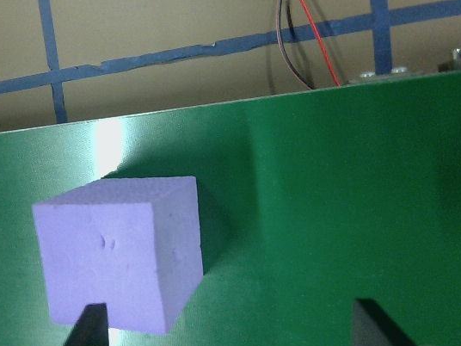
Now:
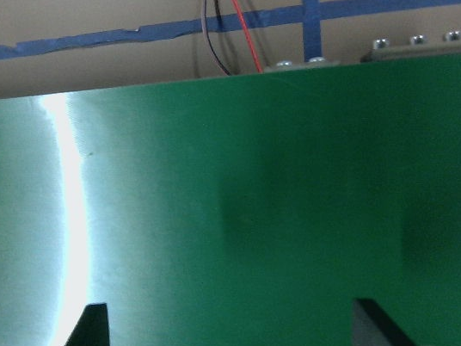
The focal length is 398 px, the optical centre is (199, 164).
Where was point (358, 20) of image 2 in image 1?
[427, 25]
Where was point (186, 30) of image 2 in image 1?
[260, 43]
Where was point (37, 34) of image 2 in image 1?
[120, 53]
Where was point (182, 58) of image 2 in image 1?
[257, 69]
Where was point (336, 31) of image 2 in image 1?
[406, 36]
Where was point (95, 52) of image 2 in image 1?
[174, 66]
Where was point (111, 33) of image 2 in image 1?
[189, 48]
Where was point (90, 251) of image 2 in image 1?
hidden
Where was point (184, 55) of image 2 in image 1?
[259, 66]
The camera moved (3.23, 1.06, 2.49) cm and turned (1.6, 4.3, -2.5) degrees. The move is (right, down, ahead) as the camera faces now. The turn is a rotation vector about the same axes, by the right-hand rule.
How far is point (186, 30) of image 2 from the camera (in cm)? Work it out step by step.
Same point in image 1: (260, 43)
Lens distortion: small
With the camera's turn undone = (260, 43) rotated by (-1.6, -4.3, 2.5) degrees = (234, 58)
Shift in x = 234 - 186 = 48 px
Pixels from centre = 234 - 199 = 35 px
Depth = (focal length × move right - pixels from centre × move ahead) / shift = (398 × 3.23 - 35 × 2.49) / 48 = (1285.54 - 87.15) / 48 = 1198.39 / 48 = 25.0 cm
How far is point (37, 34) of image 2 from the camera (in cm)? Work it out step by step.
Same point in image 1: (120, 53)
Lens distortion: small
With the camera's turn undone = (120, 53) rotated by (-1.6, -4.3, 2.5) degrees = (94, 59)
Shift in x = 94 - 37 = 57 px
Pixels from centre = 94 - 199 = -105 px
Depth = (focal length × move right - pixels from centre × move ahead) / shift = (398 × 3.23 - (-105) × 2.49) / 57 = (1285.54 - (-261.45)) / 57 = 1546.99 / 57 = 27.1 cm
